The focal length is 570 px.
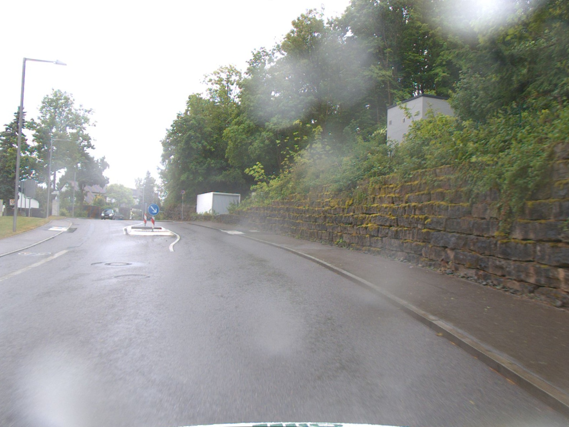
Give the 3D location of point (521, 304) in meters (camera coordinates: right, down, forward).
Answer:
(3.84, 1.41, 9.44)

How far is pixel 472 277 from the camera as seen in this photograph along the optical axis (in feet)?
41.8

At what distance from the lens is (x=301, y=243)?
2549cm

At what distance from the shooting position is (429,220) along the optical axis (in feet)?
52.7

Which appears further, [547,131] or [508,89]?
[508,89]

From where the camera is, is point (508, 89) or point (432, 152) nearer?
point (508, 89)

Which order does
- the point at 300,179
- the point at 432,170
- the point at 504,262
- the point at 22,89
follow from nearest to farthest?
the point at 504,262 < the point at 432,170 < the point at 22,89 < the point at 300,179

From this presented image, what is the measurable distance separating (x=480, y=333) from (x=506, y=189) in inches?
221

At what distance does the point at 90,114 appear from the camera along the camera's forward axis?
6937cm

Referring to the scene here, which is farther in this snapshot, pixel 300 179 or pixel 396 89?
pixel 396 89

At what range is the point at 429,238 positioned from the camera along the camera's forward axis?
15.9 metres

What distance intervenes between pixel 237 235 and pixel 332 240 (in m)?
9.36

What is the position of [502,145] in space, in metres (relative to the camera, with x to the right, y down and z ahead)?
(4.85, -1.44, 12.90)

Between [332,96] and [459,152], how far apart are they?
40.9 meters

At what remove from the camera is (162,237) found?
30.3m

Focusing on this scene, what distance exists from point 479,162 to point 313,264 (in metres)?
5.62

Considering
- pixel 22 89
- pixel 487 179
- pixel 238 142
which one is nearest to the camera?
pixel 487 179

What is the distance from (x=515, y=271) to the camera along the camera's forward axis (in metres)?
11.0

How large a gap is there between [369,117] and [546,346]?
148 ft

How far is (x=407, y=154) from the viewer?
67.5ft

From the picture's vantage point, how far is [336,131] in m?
52.9

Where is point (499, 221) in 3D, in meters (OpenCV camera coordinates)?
(4.60, 0.16, 12.43)

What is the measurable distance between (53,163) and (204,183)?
17.7 m
